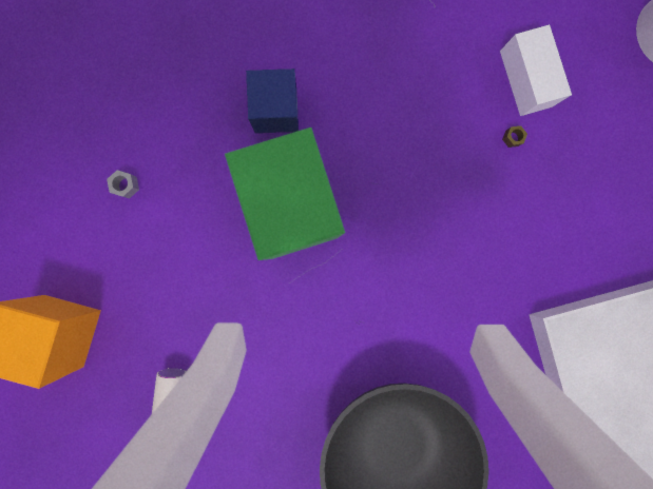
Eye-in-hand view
* **sensor-to-bowl at column 404, row 447 distance:** 9.2 inches
* **Euclidean distance the bowl at column 404, row 447 to the nut at column 116, row 181:** 10.6 inches
* **measured depth of the cube at column 37, row 339:** 7.6 inches
* **nearest pick (the block at column 285, row 194, point column 562, row 234):** the block at column 285, row 194
* **viewer distance to point column 415, row 410:** 9.3 inches
* **sensor-to-nut at column 116, row 181 distance:** 9.2 inches
* **camera range to point column 636, row 355:** 9.6 inches
